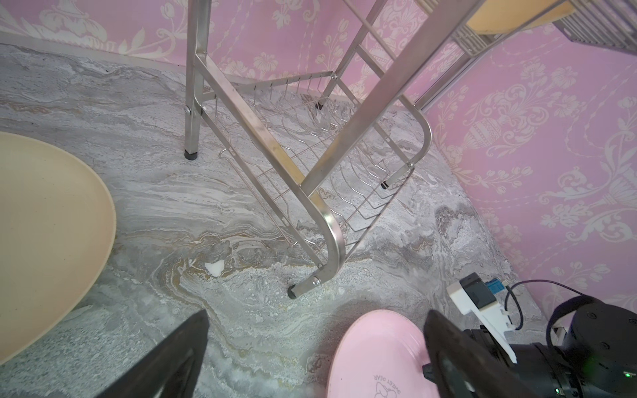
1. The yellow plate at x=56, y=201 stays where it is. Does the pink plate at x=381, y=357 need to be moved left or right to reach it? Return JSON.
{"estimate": "left"}
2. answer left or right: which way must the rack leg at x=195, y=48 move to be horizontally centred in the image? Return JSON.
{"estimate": "right"}
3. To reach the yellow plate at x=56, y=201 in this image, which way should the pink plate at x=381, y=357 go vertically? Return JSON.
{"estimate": "up"}
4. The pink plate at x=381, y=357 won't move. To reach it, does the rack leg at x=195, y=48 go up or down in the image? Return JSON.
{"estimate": "down"}
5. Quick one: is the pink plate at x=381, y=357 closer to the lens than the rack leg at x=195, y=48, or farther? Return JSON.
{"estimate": "farther"}
